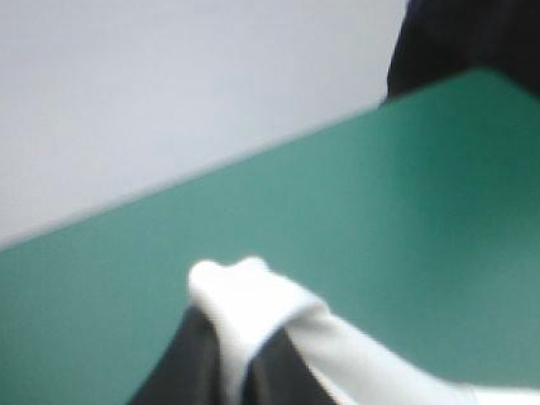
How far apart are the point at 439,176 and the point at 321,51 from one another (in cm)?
159.0

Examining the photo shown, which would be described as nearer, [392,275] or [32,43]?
[392,275]

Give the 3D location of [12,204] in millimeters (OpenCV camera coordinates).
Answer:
(-701, 5, 1666)

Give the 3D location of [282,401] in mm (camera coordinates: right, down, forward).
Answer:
(2, 26, 84)

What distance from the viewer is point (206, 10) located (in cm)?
246.2

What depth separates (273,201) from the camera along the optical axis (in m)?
0.75

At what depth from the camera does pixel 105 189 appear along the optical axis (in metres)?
1.74

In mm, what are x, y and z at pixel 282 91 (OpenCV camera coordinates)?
(42, -376, 2114)

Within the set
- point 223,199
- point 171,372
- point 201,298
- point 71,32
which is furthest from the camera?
point 71,32

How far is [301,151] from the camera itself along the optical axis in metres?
0.82

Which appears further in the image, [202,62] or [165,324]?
[202,62]

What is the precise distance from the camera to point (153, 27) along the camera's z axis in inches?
92.74

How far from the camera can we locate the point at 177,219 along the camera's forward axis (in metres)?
0.73

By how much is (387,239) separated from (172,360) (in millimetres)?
645

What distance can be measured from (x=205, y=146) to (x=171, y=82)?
350mm

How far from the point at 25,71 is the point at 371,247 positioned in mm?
1757

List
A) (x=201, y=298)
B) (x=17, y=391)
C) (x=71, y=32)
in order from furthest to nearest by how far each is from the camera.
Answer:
(x=71, y=32) > (x=17, y=391) > (x=201, y=298)

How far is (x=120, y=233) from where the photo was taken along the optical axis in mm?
710

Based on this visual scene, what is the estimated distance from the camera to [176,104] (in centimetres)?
203.0

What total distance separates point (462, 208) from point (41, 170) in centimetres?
134.3

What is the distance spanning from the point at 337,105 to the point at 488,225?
4.531 feet

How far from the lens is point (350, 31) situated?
241.0cm
